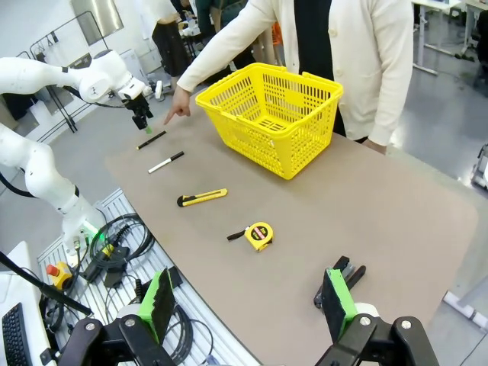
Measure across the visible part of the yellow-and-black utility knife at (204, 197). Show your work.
Physical size ~ 14.4 cm
Edges: (177, 202), (227, 193)
Size in pixels = sqrt((227 - 177)**2 + (202 - 193)**2) = 51 px
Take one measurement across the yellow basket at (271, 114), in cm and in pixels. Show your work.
Physical size ~ 27.8 cm
Edges: (242, 154), (290, 73)
Size in pixels = sqrt((290 - 242)**2 + (154 - 73)**2) = 94 px
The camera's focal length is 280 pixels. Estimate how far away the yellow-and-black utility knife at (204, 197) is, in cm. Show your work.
Depth = focal length * physical size / size in pixels = 280 * 14.4 / 51 = 79.1 cm
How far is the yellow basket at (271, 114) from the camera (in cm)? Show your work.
Depth = focal length * physical size / size in pixels = 280 * 27.8 / 94 = 82.8 cm
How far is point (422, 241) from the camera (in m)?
0.514
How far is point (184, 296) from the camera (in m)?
0.728
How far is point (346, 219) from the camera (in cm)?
60.4
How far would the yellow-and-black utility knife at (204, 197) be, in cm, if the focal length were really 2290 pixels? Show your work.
Depth = focal length * physical size / size in pixels = 2290 * 14.4 / 51 = 646.6 cm
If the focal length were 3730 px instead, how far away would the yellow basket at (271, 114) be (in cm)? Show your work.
Depth = focal length * physical size / size in pixels = 3730 * 27.8 / 94 = 1103.1 cm
